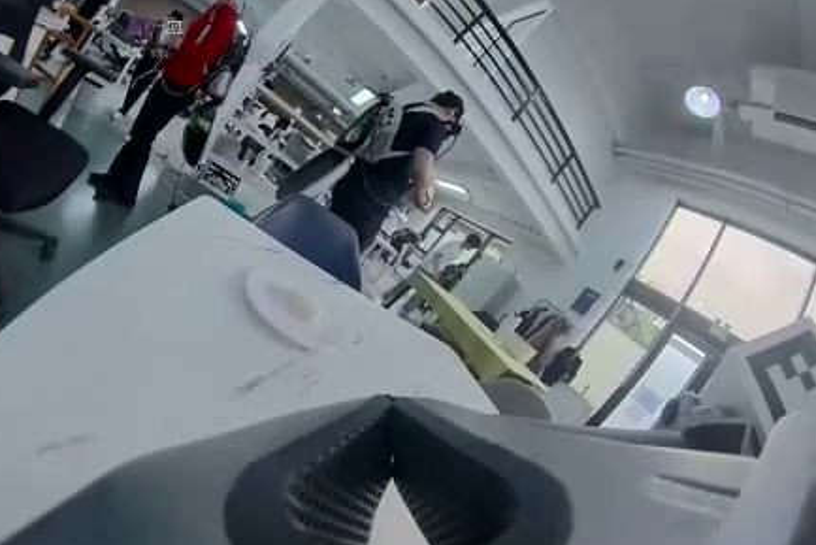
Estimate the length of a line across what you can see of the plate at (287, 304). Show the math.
Physical span ~ 13.6 cm
Edges: (245, 278), (336, 335)
Span in the image = sqrt((336 - 245)**2 + (335 - 278)**2) = 107 px
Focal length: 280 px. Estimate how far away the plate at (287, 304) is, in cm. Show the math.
Distance = focal length * physical span / span in the image = 280 * 13.6 / 107 = 35.6 cm
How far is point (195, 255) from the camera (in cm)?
28.0
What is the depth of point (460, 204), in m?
5.873
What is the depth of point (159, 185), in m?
1.895
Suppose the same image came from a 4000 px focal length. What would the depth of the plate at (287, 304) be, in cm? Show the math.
Distance = focal length * physical span / span in the image = 4000 * 13.6 / 107 = 508.4 cm
